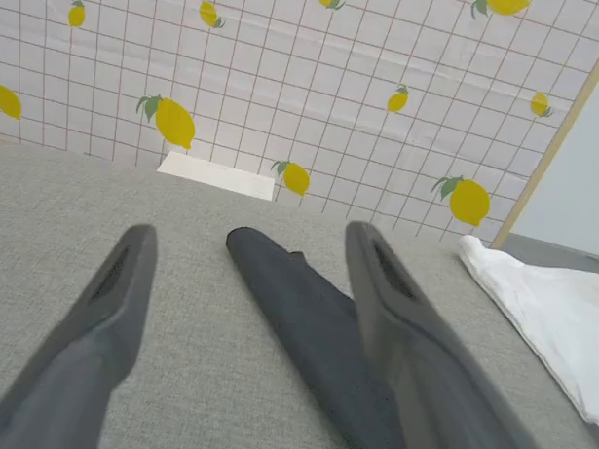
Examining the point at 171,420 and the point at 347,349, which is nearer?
the point at 171,420

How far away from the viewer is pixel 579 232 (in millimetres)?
1248

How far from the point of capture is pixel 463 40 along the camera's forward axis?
2.748 ft

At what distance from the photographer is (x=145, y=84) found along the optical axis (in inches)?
34.48

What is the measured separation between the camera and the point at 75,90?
882 mm

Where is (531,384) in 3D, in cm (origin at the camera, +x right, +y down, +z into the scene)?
(14.1, 9.8, 31.8)

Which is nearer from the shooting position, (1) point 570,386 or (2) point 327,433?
(2) point 327,433

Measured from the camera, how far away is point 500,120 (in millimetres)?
910

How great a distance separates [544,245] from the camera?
1.273 meters

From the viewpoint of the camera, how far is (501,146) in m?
0.937

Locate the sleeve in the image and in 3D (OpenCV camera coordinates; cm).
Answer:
[311,329], at (0.6, 6.1, 28.7)

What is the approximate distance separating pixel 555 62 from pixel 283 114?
466 mm

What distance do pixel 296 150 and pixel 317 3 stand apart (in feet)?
0.884

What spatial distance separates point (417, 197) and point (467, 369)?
0.935 metres

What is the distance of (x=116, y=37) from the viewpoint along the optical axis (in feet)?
2.719

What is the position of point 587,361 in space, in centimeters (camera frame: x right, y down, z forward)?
(19.5, 9.3, 35.6)

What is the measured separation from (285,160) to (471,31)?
389 millimetres

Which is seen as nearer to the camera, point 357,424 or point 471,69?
point 357,424

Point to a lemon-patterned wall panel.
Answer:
(243,37)
